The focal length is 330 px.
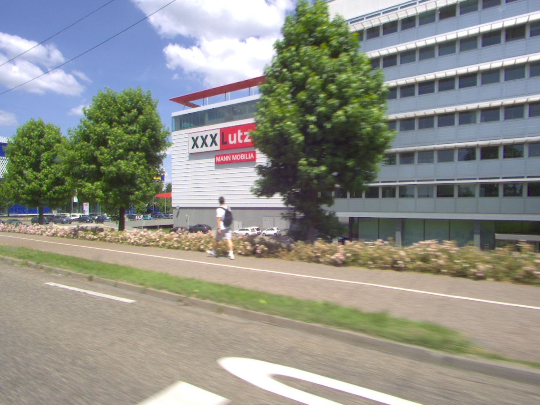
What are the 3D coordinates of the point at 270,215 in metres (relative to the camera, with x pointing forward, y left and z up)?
(63.99, -0.05, -2.51)

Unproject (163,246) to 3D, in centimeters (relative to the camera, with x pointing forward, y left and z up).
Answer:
(1296, 422, -169)

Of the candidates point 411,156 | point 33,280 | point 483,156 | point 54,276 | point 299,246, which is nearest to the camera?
point 33,280

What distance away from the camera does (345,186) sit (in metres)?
9.76

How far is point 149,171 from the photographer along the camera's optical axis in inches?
709

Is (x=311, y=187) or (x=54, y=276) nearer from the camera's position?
(x=54, y=276)

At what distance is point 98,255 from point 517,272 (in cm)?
1102

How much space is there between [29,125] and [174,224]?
54.7 meters

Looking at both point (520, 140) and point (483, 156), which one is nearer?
point (520, 140)

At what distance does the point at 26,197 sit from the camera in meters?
23.1

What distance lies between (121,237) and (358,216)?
28.5 meters

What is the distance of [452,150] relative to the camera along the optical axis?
113 feet

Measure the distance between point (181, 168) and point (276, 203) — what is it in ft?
87.9

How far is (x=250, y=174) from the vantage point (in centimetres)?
6638

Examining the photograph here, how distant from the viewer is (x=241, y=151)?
2659 inches

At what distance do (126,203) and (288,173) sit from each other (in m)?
11.2

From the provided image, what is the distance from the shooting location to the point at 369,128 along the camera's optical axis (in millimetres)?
8479

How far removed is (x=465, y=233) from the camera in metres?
34.1

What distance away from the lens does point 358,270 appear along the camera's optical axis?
25.5 ft

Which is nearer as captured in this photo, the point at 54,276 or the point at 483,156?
the point at 54,276

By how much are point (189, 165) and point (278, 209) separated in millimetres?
25024

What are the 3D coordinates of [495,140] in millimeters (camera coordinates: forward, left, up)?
(31278, -20884, 5516)

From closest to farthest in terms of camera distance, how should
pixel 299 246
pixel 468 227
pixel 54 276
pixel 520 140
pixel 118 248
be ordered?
pixel 54 276 < pixel 299 246 < pixel 118 248 < pixel 520 140 < pixel 468 227
